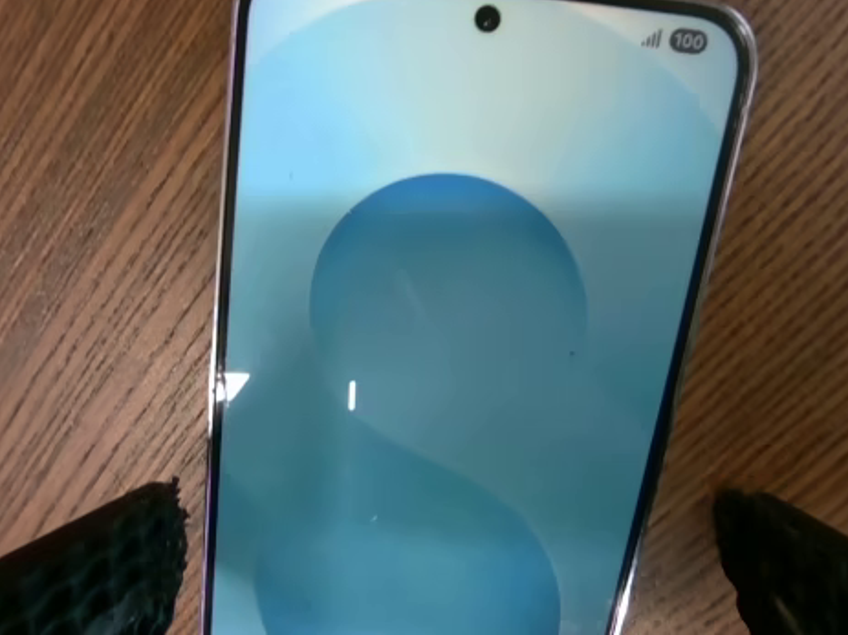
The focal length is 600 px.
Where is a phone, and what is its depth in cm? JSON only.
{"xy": [488, 123], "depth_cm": 8.2}
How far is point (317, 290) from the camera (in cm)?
8.9
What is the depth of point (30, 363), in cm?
10.4
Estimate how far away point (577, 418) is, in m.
0.09
